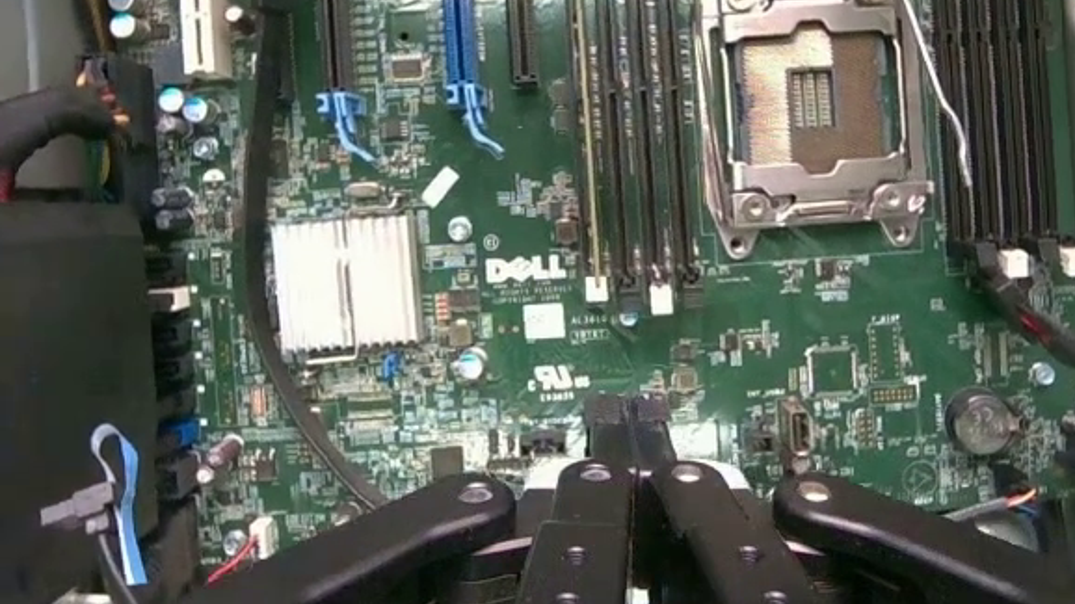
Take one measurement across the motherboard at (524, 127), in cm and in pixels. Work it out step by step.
True span ≈ 30.7 cm
Edge pixels: (162, 153), (1063, 89)
Apparent span = sqrt((1063 - 162)^2 + (153 - 89)^2) = 903 px
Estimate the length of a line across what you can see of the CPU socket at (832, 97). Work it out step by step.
True span ≈ 7.7 cm
Edge pixels: (700, 107), (921, 91)
Apparent span = sqrt((921 - 700)^2 + (107 - 91)^2) = 222 px
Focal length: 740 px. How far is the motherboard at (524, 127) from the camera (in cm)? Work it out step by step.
Distance from the camera = focal length * true span / apparent span = 740 * 30.7 / 903 = 25.2 cm
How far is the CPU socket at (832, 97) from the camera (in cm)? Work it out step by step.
Distance from the camera = focal length * true span / apparent span = 740 * 7.7 / 222 = 25.7 cm
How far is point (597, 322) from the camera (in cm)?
24.6
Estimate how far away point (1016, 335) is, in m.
0.251
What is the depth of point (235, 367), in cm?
24.3
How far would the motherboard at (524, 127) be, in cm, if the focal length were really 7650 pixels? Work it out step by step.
Distance from the camera = focal length * true span / apparent span = 7650 * 30.7 / 903 = 260.1 cm
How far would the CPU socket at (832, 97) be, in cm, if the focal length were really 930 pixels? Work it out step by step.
Distance from the camera = focal length * true span / apparent span = 930 * 7.7 / 222 = 32.3 cm
